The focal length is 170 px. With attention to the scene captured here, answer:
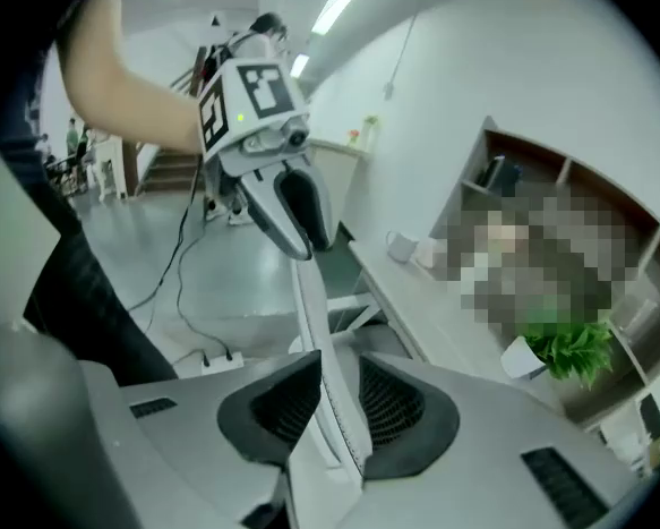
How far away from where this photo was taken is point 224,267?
93.4cm

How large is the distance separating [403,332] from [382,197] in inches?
38.58

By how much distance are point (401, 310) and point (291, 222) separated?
1.142ft

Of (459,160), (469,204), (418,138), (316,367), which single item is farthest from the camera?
(418,138)

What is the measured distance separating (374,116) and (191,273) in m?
1.667

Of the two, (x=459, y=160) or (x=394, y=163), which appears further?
(x=394, y=163)

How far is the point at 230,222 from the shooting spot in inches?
50.69

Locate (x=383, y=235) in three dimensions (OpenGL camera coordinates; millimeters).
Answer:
(361, 203, -1118)

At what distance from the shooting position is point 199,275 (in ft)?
2.757

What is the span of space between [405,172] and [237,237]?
1229 millimetres

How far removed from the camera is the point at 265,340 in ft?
2.871

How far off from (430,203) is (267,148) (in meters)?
0.893

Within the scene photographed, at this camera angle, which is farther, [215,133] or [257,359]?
[257,359]

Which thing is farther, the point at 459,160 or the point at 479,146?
the point at 459,160

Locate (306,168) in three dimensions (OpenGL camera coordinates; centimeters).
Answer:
(-2.8, 11.0, -18.1)

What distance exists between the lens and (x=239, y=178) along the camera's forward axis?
5.09 inches

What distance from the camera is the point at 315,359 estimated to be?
96 millimetres

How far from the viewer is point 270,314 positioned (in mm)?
779

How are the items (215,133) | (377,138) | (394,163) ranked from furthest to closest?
(377,138) → (394,163) → (215,133)

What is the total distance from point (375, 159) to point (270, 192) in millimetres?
1313

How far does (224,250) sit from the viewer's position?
1045 mm

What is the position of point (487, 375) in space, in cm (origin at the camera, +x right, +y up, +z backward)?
(36.0, -25.6, -25.5)

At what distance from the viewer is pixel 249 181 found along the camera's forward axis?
0.133m
